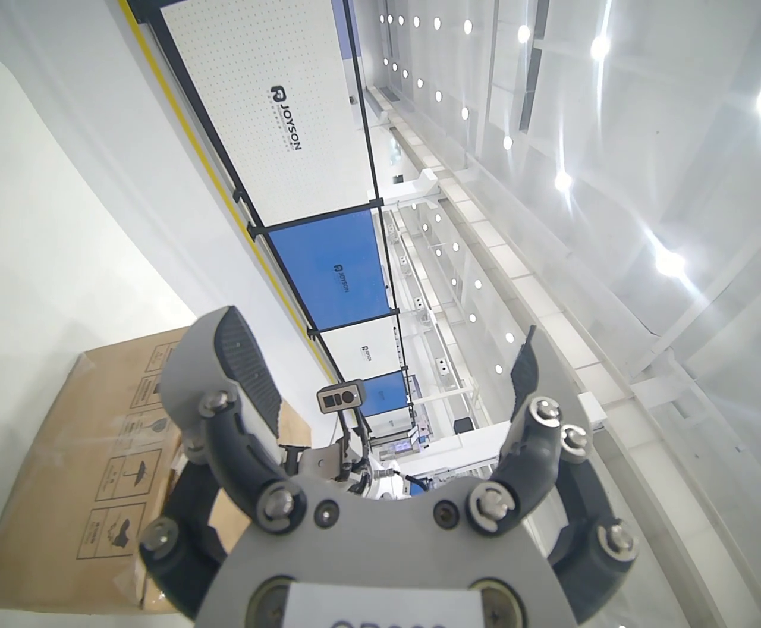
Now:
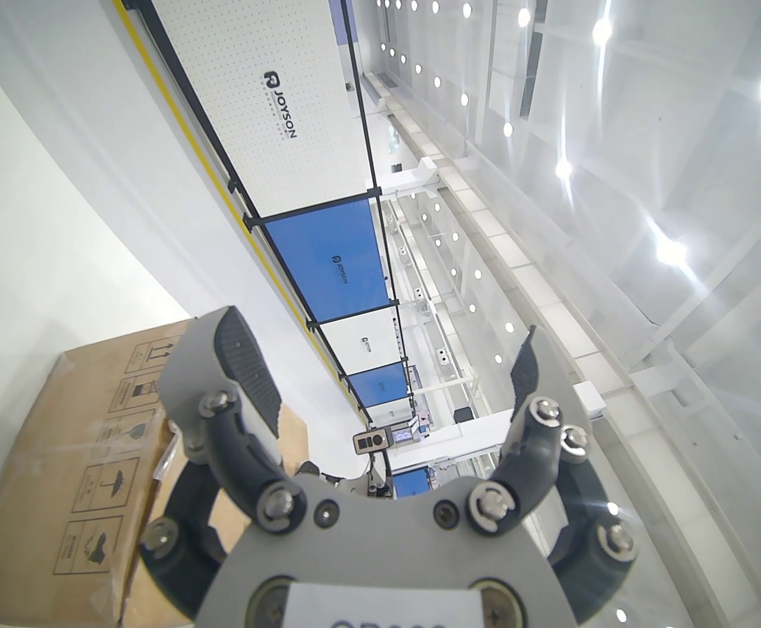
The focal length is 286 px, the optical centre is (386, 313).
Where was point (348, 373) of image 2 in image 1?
[348, 381]
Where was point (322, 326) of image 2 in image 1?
[323, 334]
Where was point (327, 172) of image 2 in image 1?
[330, 183]
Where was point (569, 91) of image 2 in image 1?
[568, 105]
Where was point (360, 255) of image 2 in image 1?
[362, 264]
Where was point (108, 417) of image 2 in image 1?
[130, 412]
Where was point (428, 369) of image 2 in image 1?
[428, 379]
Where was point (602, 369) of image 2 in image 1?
[603, 379]
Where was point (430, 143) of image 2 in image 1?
[431, 155]
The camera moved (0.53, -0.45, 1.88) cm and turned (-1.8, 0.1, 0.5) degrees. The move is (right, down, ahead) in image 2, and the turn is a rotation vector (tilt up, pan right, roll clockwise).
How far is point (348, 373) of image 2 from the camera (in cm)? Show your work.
In image 1: (348, 381)
Lens distortion: small
Without the rotation = (348, 381) rotated by (1.8, -0.1, -0.5) degrees = (348, 372)
Disparity in y = 372 - 373 = -1 px, too small to triangulate
Estimated depth ~ 444.2 cm
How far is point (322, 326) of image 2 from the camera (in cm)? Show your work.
In image 1: (323, 334)
Lens distortion: small
Without the rotation = (323, 334) rotated by (1.8, -0.1, -0.5) degrees = (323, 326)
Disparity in x = 323 - 322 = 1 px, too small to triangulate
Estimated depth ~ 359.1 cm
